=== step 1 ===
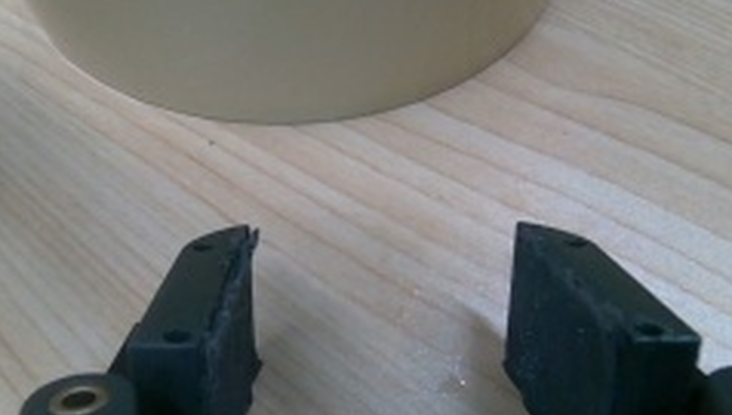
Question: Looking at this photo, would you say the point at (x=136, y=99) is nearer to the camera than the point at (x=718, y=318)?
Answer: No.

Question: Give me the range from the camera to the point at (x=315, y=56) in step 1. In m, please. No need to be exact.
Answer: Roughly 0.12 m.

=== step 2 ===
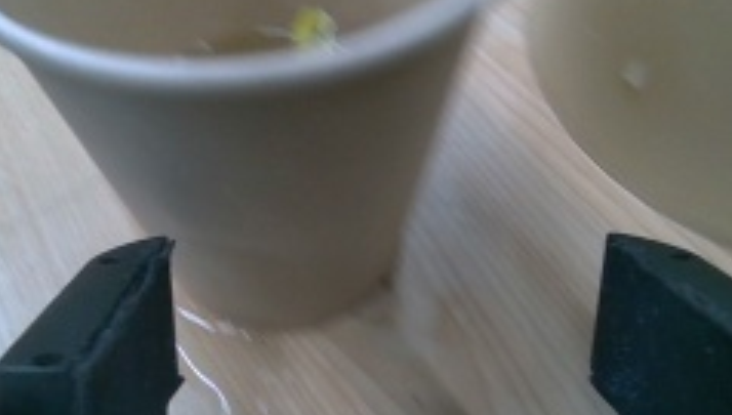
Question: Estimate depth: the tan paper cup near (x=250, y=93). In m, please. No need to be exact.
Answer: Roughly 0.07 m.

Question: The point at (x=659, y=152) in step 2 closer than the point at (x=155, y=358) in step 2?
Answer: No.

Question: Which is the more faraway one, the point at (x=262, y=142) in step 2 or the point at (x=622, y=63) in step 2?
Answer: The point at (x=622, y=63) in step 2.

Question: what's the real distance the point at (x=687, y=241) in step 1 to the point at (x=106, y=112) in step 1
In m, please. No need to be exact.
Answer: Roughly 0.12 m.

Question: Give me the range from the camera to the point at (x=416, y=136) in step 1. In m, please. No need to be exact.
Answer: Roughly 0.14 m.

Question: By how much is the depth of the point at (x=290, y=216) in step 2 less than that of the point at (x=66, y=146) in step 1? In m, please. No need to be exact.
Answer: 0.04 m.

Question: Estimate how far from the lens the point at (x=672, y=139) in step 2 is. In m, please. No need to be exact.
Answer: Roughly 0.14 m.

